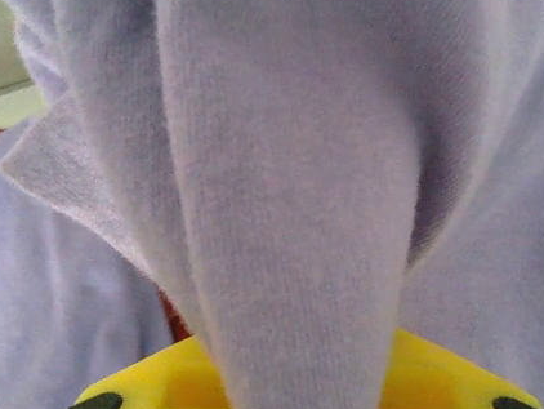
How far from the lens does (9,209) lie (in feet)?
0.720

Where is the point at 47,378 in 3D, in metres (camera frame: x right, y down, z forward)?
(-0.089, 0.069, 0.207)

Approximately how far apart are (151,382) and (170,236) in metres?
0.022

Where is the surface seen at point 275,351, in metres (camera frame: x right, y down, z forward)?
(0.000, 0.016, 0.055)

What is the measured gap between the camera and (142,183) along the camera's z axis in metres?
0.062

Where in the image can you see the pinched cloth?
[291, 201]

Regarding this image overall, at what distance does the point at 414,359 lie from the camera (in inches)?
2.90

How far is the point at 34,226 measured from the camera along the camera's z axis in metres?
0.214

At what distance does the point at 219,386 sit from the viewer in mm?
73

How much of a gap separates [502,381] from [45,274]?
0.189 m

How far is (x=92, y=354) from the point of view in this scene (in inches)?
7.95

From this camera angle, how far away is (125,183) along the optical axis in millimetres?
63

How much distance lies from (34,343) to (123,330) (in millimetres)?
38

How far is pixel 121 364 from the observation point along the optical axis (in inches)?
7.96
